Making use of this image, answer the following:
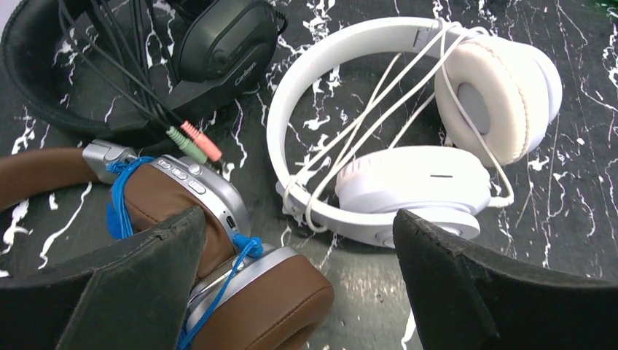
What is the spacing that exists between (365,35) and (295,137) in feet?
0.331

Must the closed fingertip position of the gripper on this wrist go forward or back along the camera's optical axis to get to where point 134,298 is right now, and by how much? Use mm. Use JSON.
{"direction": "back", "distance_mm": 61}

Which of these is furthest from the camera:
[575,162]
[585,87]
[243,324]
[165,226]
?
[585,87]

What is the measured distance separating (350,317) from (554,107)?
190mm

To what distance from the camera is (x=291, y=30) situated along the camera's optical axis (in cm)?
29.2

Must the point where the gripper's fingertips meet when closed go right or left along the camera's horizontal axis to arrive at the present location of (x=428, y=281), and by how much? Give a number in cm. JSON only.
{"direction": "right", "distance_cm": 4.6}

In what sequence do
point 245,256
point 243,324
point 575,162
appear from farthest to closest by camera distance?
point 575,162, point 245,256, point 243,324

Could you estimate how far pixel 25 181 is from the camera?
196 mm

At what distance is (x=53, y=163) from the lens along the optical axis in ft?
0.647

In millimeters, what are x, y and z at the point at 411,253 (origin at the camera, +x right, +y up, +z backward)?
(43, -30, -125)

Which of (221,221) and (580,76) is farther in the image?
(580,76)

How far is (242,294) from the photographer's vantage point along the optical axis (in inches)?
5.67

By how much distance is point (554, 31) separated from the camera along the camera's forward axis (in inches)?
12.95

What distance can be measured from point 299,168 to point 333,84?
0.087m

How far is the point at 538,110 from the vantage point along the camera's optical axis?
0.196 meters

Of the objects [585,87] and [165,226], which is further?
[585,87]

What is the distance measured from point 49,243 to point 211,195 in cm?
12.5

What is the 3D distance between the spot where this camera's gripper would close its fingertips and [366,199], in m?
0.044

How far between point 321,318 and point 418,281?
0.069 meters

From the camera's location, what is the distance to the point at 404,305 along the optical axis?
208 millimetres

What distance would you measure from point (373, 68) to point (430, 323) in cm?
23.2

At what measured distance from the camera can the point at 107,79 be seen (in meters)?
0.237

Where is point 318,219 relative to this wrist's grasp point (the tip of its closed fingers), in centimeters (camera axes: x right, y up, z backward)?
(1.2, -0.8, -4.9)

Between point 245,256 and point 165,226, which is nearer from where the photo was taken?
point 165,226

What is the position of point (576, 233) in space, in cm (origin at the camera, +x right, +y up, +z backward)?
(21.1, -4.3, -24.1)

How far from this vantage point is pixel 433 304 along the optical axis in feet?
0.343

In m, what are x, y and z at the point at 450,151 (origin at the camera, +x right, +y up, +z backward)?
(0.080, 0.015, -0.171)
